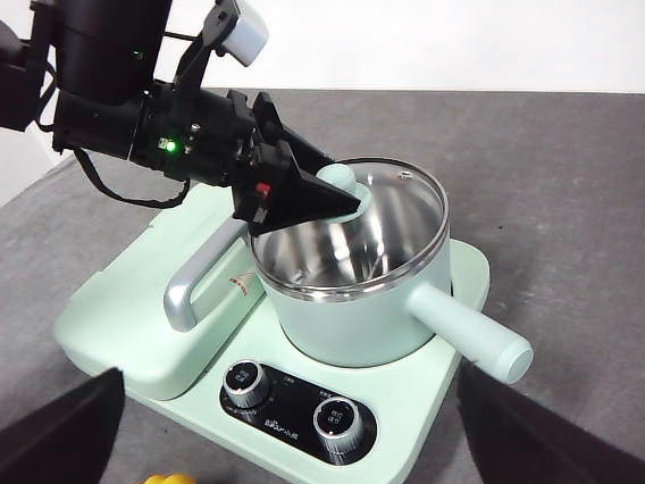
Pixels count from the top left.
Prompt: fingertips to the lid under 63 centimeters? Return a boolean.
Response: true

